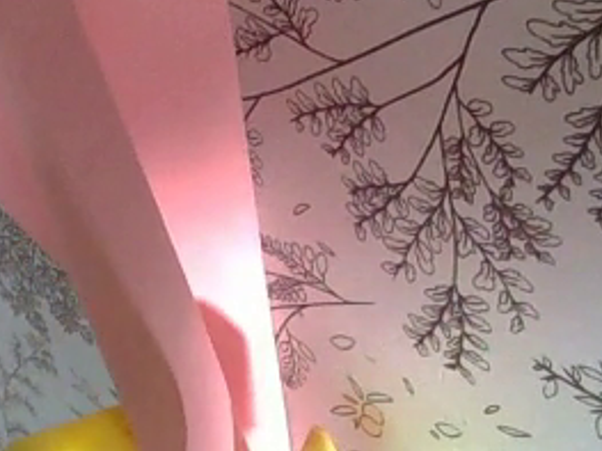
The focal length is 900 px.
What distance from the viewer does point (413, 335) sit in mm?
154

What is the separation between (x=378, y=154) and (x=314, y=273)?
0.111ft

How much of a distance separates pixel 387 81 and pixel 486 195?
21 mm

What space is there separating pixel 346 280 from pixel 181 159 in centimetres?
3.6

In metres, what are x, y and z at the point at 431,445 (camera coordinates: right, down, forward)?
(0.022, 0.039, 0.165)

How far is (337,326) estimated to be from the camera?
167mm

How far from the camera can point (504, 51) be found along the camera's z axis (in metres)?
0.114

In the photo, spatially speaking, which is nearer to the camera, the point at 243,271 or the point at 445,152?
the point at 445,152

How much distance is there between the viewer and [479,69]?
118 mm

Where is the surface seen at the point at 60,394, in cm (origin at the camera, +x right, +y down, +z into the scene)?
(-8.2, 5.8, 30.1)

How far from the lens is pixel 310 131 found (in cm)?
14.7

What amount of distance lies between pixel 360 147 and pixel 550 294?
3.5 centimetres

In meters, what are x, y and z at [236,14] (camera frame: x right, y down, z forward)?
(-0.011, -0.034, 0.145)

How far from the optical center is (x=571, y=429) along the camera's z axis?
0.458ft

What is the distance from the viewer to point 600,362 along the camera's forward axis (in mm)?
129

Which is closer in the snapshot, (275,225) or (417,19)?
(417,19)

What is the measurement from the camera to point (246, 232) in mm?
169

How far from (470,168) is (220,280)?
0.063 metres

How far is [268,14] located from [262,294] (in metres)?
0.059

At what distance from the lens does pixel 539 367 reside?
0.451 ft
